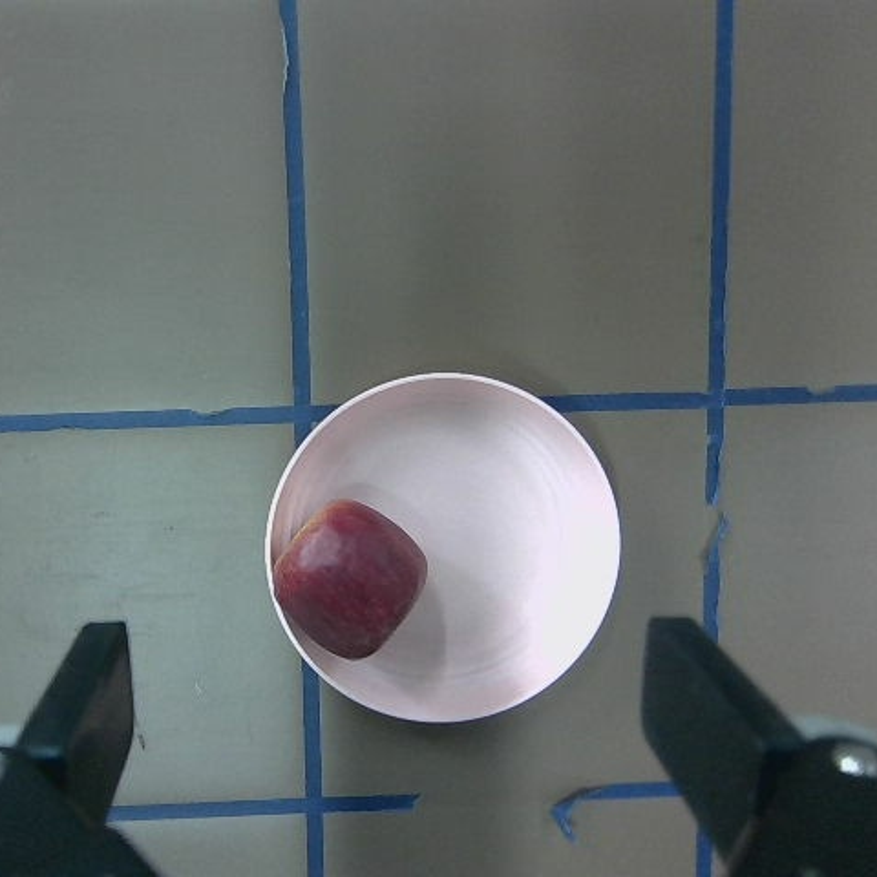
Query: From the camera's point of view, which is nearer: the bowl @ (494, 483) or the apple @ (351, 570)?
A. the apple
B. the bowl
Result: A
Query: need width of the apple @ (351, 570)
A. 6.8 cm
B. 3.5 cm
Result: A
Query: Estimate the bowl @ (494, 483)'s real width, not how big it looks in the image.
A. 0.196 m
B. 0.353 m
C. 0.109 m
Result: A
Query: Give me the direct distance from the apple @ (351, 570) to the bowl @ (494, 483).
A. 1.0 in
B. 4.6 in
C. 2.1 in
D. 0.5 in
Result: B
